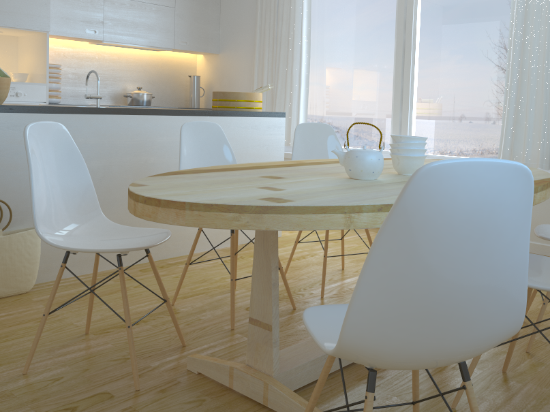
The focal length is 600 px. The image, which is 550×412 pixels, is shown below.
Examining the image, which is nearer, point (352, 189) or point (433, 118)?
point (352, 189)

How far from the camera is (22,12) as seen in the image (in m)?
4.77

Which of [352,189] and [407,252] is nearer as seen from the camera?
[407,252]

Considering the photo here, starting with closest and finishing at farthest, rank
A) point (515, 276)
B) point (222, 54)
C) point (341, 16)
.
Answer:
1. point (515, 276)
2. point (341, 16)
3. point (222, 54)

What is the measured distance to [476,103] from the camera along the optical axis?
460cm

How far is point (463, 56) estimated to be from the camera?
4636 mm

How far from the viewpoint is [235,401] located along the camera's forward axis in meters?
2.09

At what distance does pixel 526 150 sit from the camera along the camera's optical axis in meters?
4.15

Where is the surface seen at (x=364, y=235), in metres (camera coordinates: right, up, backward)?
(0.71, -0.23, -4.79)

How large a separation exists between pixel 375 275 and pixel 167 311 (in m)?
1.95

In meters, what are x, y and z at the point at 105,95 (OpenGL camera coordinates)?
(-1.70, 1.11, -6.05)

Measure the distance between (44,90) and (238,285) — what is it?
9.06ft

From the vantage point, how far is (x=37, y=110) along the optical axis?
3165 millimetres

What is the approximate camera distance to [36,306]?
2959mm

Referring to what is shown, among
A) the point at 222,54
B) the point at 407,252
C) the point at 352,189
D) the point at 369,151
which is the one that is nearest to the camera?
the point at 407,252

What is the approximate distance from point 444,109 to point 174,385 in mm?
3427

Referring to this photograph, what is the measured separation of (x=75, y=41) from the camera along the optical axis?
18.8 feet

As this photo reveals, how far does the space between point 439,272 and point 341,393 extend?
1.13m

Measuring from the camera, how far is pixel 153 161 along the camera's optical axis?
147 inches

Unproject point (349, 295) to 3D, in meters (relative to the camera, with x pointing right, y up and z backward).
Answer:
(0.40, -0.47, -3.26)

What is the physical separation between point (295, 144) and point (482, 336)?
234cm

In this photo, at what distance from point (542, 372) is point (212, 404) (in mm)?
1269

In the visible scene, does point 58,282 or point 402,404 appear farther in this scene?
point 58,282
